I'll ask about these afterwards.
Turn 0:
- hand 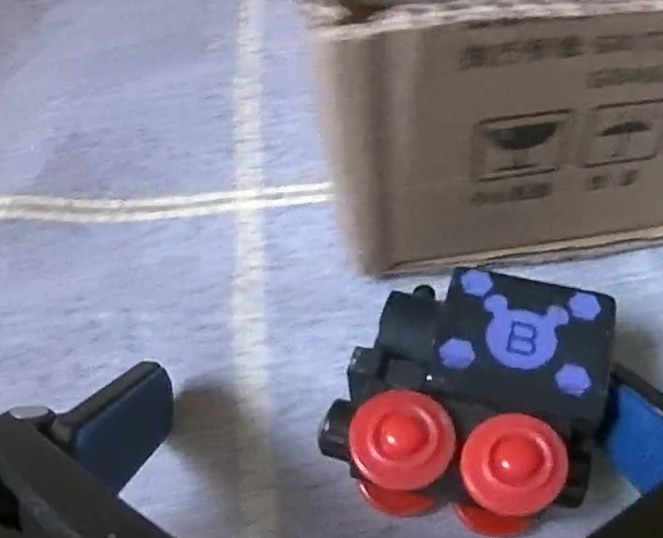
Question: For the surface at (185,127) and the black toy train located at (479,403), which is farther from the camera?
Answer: The surface at (185,127)

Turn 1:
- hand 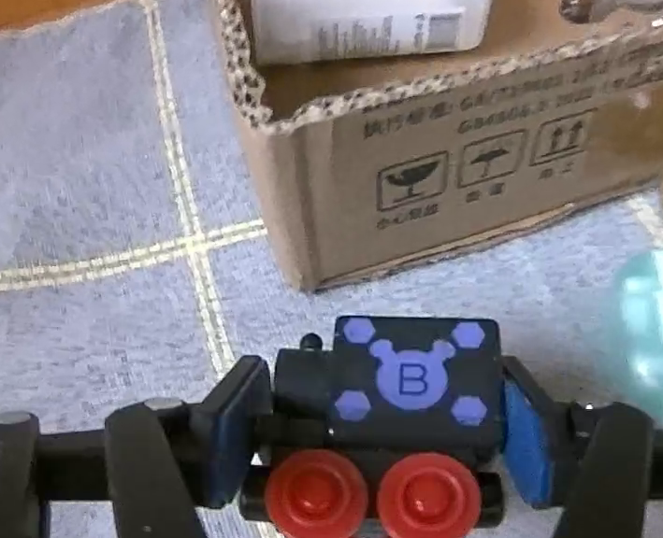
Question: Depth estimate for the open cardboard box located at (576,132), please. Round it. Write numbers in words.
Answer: Nineteen centimetres

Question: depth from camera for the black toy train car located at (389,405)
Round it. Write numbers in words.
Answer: Thirteen centimetres

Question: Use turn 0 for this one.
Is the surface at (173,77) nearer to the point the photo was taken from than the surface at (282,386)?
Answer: No

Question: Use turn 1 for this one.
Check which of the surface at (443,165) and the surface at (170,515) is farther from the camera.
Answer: The surface at (443,165)

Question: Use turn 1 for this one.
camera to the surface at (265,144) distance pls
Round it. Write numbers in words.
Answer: Sixteen centimetres

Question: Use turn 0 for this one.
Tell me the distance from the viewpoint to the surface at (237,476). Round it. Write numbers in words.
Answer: Fifteen centimetres

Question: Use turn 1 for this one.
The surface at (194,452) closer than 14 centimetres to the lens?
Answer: Yes

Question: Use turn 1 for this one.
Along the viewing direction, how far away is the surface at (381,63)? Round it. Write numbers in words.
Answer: Twenty-five centimetres

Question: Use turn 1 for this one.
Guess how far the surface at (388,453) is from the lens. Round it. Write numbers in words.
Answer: Thirteen centimetres

